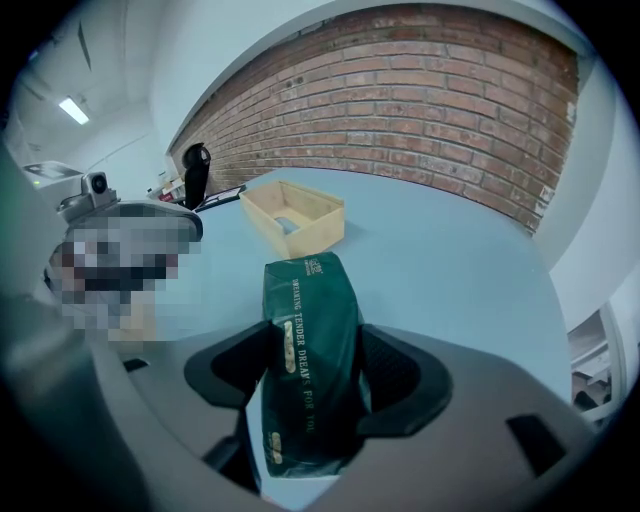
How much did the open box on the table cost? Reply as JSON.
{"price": null, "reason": "The photo doesn't show what the box cost."}

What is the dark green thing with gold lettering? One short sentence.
It looks like a soft pack, probably of tissues, held in the gripper.

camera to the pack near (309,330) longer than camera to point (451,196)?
no

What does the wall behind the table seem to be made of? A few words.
Reddish-brown bricks

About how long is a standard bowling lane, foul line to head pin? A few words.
About 18 metres (60 feet)

